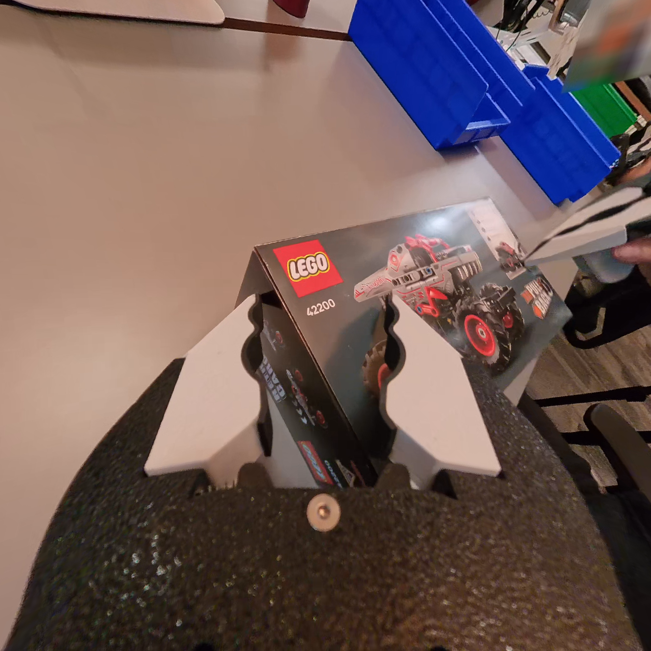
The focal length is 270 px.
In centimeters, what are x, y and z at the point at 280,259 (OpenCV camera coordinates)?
(-2.3, -3.4, 13.9)

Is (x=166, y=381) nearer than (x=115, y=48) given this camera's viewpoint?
Yes

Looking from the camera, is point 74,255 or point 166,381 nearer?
point 166,381

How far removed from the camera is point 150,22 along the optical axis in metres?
0.290

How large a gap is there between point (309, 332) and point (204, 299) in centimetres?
11.7

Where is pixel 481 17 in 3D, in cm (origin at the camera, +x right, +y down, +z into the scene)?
(163.7, -322.9, 286.3)

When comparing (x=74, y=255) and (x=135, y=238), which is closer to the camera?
(x=74, y=255)

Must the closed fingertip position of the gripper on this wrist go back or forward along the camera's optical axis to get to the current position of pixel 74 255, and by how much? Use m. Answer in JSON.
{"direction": "forward", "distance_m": 0.030}

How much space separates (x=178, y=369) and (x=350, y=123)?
1.398 feet

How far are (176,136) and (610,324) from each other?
4.429 ft

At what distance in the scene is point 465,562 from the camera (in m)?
0.044

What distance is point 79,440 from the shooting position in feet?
0.496

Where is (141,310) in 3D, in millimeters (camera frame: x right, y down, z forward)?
(-126, -10, 188)

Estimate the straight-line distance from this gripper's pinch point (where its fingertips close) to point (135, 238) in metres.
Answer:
0.159

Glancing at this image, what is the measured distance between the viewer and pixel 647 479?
0.412 metres

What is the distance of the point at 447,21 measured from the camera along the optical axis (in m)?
0.517

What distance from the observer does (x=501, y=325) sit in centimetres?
20.3

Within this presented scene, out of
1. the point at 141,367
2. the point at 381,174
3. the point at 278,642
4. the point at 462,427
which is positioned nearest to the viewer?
the point at 278,642

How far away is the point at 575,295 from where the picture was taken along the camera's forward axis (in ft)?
3.215

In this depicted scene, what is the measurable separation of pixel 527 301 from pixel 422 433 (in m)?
0.225

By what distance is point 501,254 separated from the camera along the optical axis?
0.241m

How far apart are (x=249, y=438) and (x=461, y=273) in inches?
7.58

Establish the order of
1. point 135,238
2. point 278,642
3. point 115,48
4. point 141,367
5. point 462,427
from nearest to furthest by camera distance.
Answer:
1. point 278,642
2. point 462,427
3. point 141,367
4. point 135,238
5. point 115,48

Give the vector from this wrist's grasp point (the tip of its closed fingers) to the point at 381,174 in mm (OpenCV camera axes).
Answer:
(75, -188, 215)

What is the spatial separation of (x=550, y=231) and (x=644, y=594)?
0.553m

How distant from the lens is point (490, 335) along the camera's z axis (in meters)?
0.193

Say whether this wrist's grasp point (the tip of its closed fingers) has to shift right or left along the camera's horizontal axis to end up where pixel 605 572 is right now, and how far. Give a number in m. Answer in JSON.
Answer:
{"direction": "right", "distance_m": 0.047}
